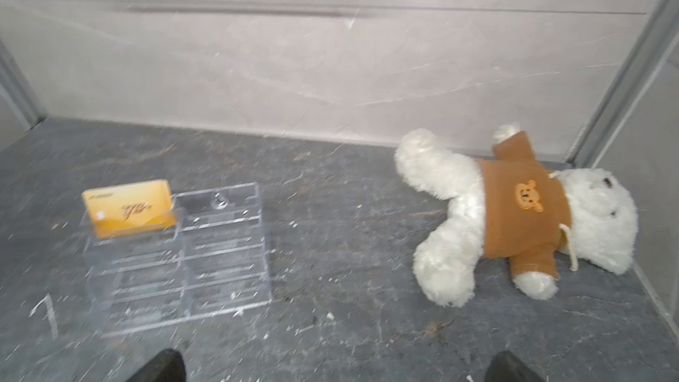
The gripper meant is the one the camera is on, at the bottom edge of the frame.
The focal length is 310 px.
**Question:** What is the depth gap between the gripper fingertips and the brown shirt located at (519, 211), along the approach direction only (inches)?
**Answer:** 10.5in from the fingertips.

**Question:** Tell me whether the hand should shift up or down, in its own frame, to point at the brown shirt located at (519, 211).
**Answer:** Move the gripper down.

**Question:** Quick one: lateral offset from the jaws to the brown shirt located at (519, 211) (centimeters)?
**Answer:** Something like 21.4cm to the right.

